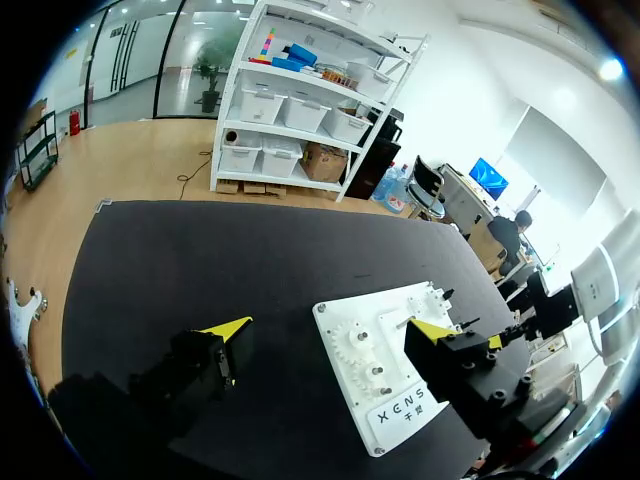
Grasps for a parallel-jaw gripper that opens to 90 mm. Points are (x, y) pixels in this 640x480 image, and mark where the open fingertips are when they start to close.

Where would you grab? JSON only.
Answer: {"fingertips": [[430, 286], [454, 310]]}

